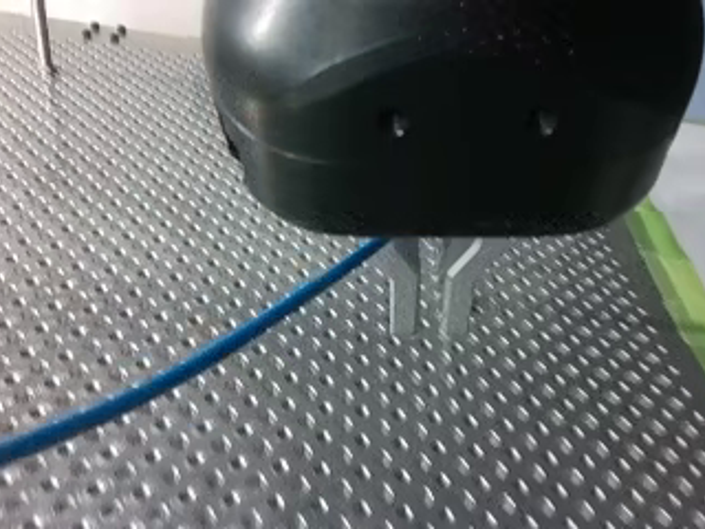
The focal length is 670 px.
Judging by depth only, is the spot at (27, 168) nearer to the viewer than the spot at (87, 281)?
nope
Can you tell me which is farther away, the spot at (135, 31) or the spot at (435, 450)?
the spot at (135, 31)
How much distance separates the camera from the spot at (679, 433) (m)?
0.374 m
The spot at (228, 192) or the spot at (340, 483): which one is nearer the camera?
the spot at (340, 483)
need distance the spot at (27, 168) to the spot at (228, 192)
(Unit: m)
0.149 m
